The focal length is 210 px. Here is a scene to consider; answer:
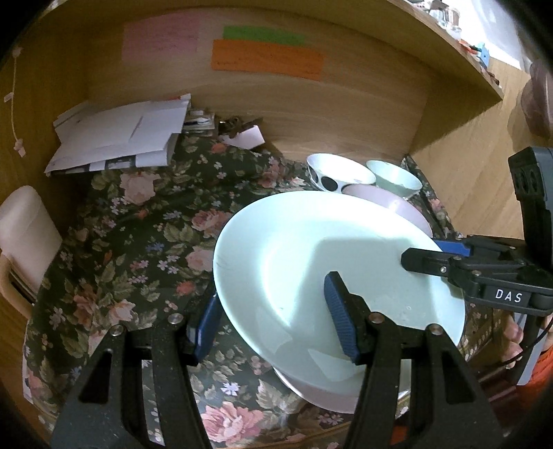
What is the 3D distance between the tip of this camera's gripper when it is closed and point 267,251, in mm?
22

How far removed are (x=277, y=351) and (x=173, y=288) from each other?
0.542 feet

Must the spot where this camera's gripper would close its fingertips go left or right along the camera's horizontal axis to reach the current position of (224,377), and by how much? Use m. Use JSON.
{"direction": "left", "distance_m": 0.045}

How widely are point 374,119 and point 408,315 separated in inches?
17.81

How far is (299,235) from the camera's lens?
165 millimetres

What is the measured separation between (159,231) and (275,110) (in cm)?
30.2

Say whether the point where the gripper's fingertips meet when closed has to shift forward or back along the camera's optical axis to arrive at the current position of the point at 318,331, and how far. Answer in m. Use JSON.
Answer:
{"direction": "back", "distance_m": 0.024}

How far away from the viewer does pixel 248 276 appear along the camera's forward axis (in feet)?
0.40

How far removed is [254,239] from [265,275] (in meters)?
0.03

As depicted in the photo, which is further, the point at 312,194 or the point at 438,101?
the point at 438,101

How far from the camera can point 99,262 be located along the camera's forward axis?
207 millimetres

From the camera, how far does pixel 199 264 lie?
0.24 m

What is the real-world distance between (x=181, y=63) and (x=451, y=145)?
0.59 meters

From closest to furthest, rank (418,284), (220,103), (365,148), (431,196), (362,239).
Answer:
(418,284) < (362,239) < (220,103) < (431,196) < (365,148)

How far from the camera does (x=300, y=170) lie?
0.43m

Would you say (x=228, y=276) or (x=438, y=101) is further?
(x=438, y=101)

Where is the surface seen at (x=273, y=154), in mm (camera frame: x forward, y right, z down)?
(437, -5, -145)

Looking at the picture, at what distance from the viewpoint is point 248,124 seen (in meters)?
0.33

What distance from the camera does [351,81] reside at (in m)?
0.35

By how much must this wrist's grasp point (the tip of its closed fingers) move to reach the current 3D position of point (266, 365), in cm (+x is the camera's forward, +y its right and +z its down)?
(2.8, -0.8, 9.4)

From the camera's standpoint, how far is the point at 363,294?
0.13 m

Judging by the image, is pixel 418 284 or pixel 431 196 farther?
pixel 431 196

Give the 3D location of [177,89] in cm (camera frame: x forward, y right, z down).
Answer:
(29.7, -17.8, -24.1)

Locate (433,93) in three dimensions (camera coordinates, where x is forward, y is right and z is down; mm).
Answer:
(352, 405, -332)

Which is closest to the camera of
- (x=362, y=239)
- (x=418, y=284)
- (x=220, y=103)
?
(x=418, y=284)

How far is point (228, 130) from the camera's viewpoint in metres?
0.32

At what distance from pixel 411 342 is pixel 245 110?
41.2 centimetres
